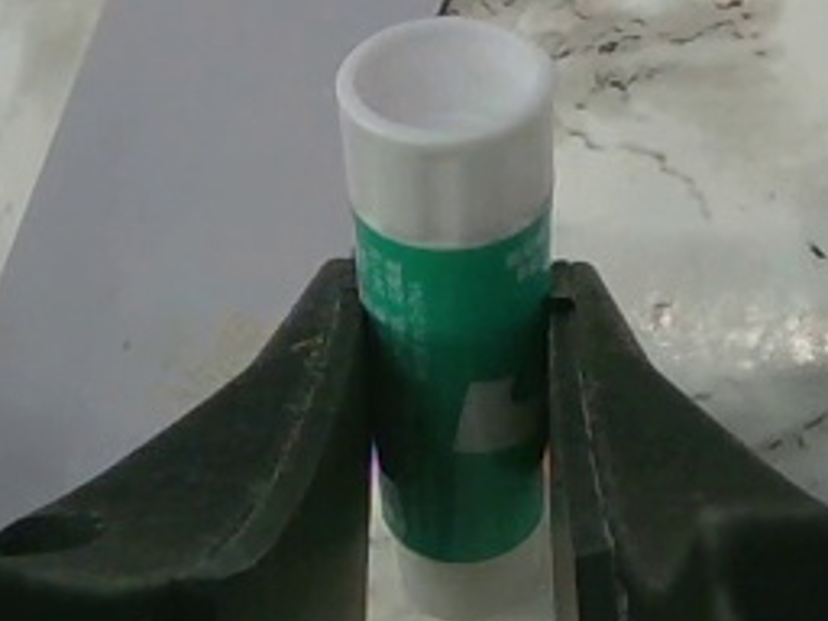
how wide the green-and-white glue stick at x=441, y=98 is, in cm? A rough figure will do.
2
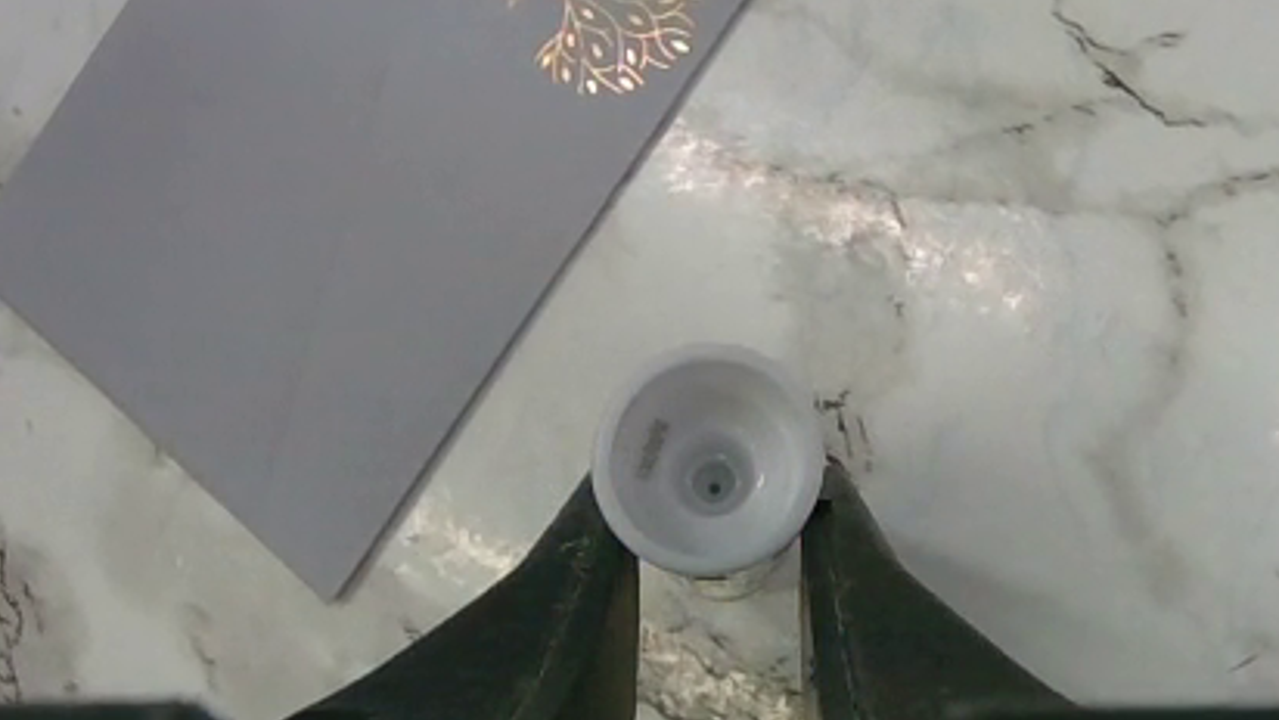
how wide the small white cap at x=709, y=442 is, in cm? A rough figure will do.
2
